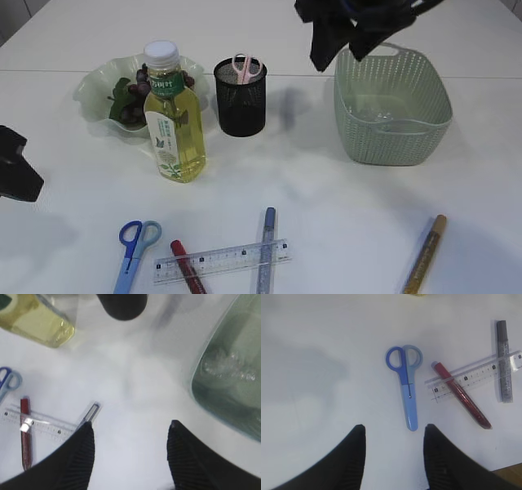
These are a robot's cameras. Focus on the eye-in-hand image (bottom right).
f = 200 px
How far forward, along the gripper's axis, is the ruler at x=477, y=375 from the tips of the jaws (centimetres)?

18.7 cm

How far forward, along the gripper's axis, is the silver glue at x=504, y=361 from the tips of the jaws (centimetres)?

20.5 cm

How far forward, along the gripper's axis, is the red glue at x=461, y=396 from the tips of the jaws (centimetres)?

17.0 cm

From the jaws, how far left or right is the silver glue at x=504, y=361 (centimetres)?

Right: 17.1 cm

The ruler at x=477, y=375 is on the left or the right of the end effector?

Right

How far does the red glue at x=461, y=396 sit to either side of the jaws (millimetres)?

Right: 99 mm

